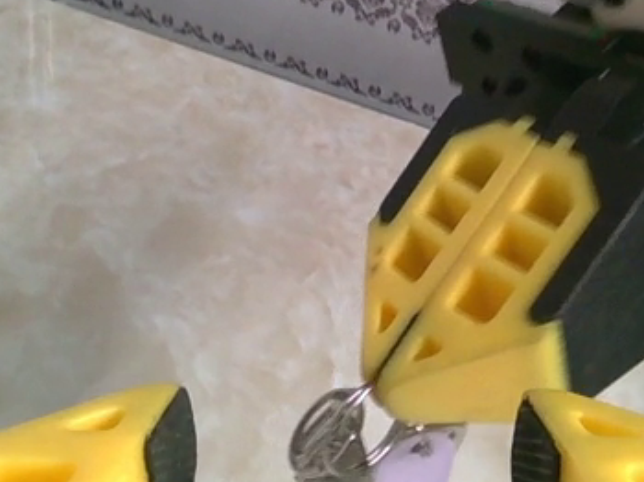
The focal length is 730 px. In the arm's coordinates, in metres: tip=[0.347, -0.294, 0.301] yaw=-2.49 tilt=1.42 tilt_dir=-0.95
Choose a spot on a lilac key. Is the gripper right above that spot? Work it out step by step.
Lilac key: at (411, 475)
Going straight down, the gripper lands: below the picture
Gap right in the picture ≈ 0.027 m
Gap up in the picture ≈ 0.037 m
Picture right, in the arm's axes = (cos(yaw), sin(yaw)) = (cos(-2.49), sin(-2.49)) = (-0.795, -0.606)
Picture up, in the arm's axes = (-sin(yaw), cos(yaw)) = (0.606, -0.795)
Move = gap right × picture right + gap up × picture up = 0.027 × (-0.795, -0.606) + 0.037 × (0.606, -0.795) = (0.001, -0.046) m
Target = tip + move = (0.347, -0.294) + (0.001, -0.046) = (0.348, -0.340) m
Distance to move = √(0.001² + (-0.046)²) = 0.046 m
Lined up (within 0.02 m)? 0.046 ≥ 0.02, so no
